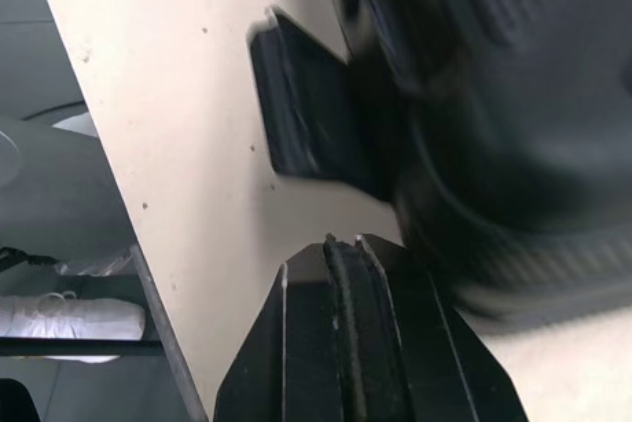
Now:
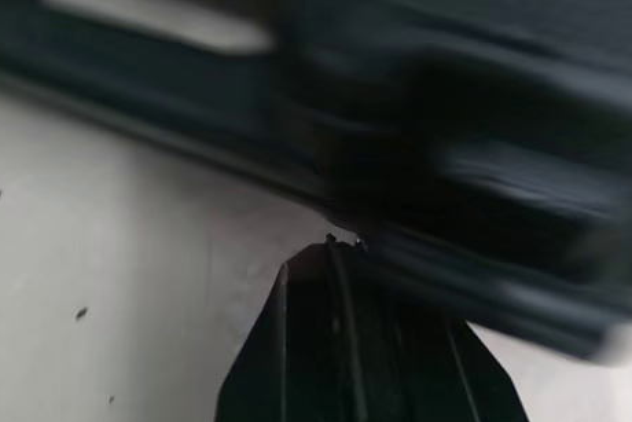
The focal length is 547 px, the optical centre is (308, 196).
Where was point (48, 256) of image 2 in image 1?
out of view
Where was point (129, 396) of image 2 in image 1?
out of view
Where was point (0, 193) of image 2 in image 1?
hidden
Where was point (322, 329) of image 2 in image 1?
on the gripper
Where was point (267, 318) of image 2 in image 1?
on the gripper
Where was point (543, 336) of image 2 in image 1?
on the gripper
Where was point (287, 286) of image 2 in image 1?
on the gripper
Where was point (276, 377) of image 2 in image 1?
on the gripper
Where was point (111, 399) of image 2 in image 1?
out of view
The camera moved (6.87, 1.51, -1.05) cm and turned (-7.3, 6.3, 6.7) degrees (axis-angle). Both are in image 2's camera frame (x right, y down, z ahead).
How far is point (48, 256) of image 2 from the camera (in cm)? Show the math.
Same point in image 1: out of view, so can't triangulate
Estimated depth ~ 11.3 cm
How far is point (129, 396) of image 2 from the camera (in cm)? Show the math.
Same point in image 1: out of view, so can't triangulate
Estimated depth ~ 10.5 cm
